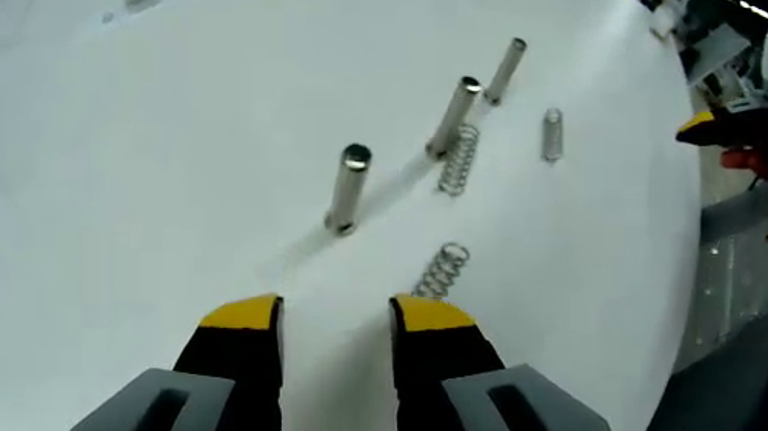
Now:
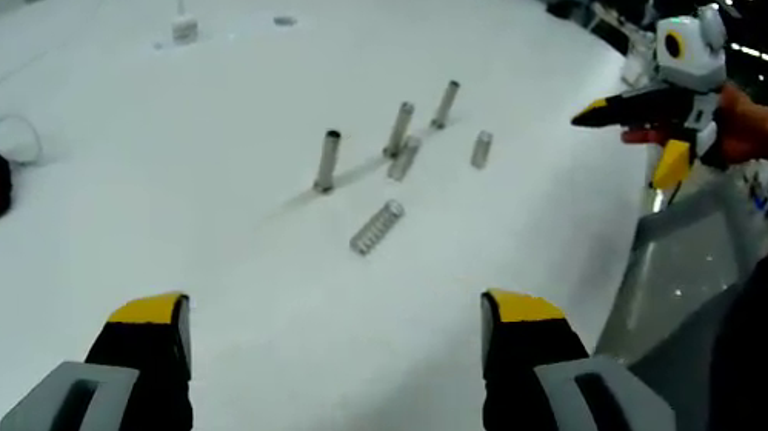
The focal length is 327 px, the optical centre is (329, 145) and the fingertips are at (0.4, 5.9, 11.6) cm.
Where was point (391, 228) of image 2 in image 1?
[456, 279]
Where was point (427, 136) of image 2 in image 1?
[480, 117]
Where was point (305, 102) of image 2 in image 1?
[302, 76]
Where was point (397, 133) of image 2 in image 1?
[453, 123]
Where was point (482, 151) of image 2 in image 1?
[553, 138]
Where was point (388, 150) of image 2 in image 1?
[434, 146]
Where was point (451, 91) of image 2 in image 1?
[514, 54]
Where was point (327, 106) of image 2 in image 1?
[331, 86]
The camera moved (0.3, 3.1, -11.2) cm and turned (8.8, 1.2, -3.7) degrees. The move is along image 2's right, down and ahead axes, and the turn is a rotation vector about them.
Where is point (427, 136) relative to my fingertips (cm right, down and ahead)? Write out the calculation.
Same point in image 1: (480, 117)
Lens distortion: too large to triangulate
Depth by eye: about 34.1 cm
Right of the camera: about 10.5 cm
Down from the camera: about -0.9 cm
From the fingertips = (right, down, depth) - fingertips = (10.5, -0.9, 34.1) - (0.4, 5.9, 11.6) = (10.1, -6.8, 22.5) cm
Between the fingers? no
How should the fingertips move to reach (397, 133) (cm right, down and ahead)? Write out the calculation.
Same point in image 1: (453, 123)
Lens distortion: small
With the camera's turn undone = (453, 123) rotated by (-8.8, -1.2, 3.7) degrees = (445, 181)
Parallax in x = 445 - 397 = 48 px
Pixels from centre = 445 - 329 = 116 px
Depth = (focal length * move right - pixels from centre * move ahead) / parallax = (327 * 0.3 - 116 * (-11.2)) / 48 = (98.1 - (-1299.2)) / 48 = 1397.3 / 48 = 29.1 cm
Right of the camera = (x - centre x) * depth / focal length = (397 - 329) * 29.1 / 327 = 6.1 cm
Down from the camera = (y - centre y) * depth / focal length = (133 - 145) * 29.1 / 327 = -1.1 cm
From the fingertips = (right, down, depth) - fingertips = (6.1, -1.1, 29.1) - (0.4, 5.9, 11.6) = (5.7, -7.0, 17.5) cm
Between the fingers? no
